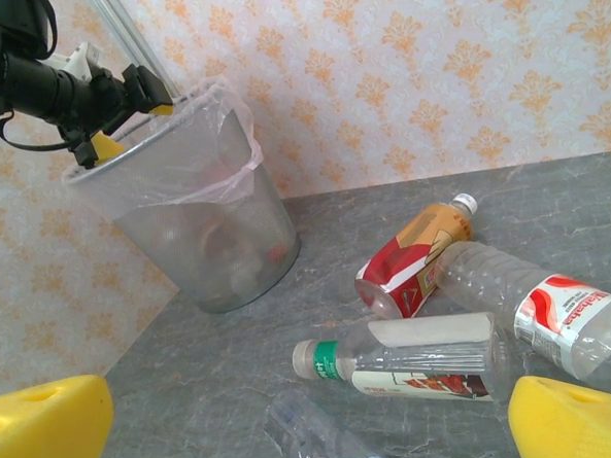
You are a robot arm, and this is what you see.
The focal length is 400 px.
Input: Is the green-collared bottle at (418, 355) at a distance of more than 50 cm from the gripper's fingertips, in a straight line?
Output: No.
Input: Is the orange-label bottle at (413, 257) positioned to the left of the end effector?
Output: No.
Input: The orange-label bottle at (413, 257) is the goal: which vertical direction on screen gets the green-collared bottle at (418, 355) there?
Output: Up.
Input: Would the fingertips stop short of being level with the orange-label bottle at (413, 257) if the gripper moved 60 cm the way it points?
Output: No.
